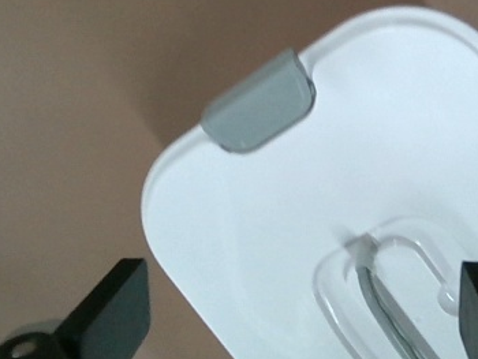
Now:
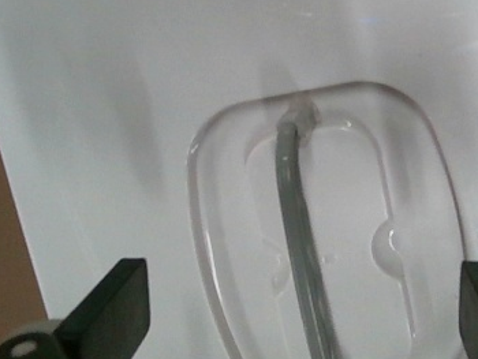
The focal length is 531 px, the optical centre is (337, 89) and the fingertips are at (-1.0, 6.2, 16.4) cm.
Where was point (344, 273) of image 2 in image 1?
[430, 324]
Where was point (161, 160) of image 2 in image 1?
[297, 295]
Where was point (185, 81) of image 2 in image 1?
[293, 252]
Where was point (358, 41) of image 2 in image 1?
[382, 199]
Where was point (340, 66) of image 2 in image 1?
[377, 215]
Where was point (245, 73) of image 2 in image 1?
[325, 237]
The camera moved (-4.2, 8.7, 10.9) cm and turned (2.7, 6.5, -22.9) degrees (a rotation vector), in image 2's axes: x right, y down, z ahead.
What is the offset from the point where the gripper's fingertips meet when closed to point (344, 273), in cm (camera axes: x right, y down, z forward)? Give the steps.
Match in image 1: (430, 324)
Lens distortion: small
With the camera's turn undone = (430, 324) rotated by (-2.7, -6.5, 22.9) degrees = (267, 359)
Parallax in y = 359 - 273 = 86 px
Pixels from centre = 359 - 89 = 270 px
Depth = (focal length * move down - pixels from centre * move ahead) / parallax = (531 * 8.7 - 270 * 10.9) / 86 = (4619.7 - 2943) / 86 = 1676.7 / 86 = 19.5 cm
Right of the camera = (x - centre x) * depth / focal length = (344 - 337) * 19.5 / 531 = 0.3 cm
Down from the camera = (y - centre y) * depth / focal length = (273 - 89) * 19.5 / 531 = 6.8 cm
From the fingertips = (right, down, depth) - fingertips = (0.3, 6.8, 19.5) - (-1.0, 6.2, 16.4) = (1.3, 0.6, 3.1) cm
Between the fingers? no
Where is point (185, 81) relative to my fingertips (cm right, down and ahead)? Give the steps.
Match in image 1: (293, 252)
Lens distortion: small
With the camera's turn undone = (293, 252) rotated by (-2.7, -6.5, 22.9) degrees = (164, 240)
Parallax in y = 240 - 81 = 159 px
Pixels from centre = 240 - 89 = 151 px
Depth = (focal length * move down - pixels from centre * move ahead) / parallax = (531 * 8.7 - 151 * 10.9) / 159 = (4619.7 - 1645.9) / 159 = 2973.8 / 159 = 18.7 cm
Right of the camera = (x - centre x) * depth / focal length = (185 - 337) * 18.7 / 531 = -5.4 cm
Down from the camera = (y - centre y) * depth / focal length = (81 - 89) * 18.7 / 531 = -0.3 cm
From the fingertips = (right, down, depth) - fingertips = (-5.4, -0.3, 18.7) - (-1.0, 6.2, 16.4) = (-4.4, -6.5, 2.3) cm
Between the fingers? no
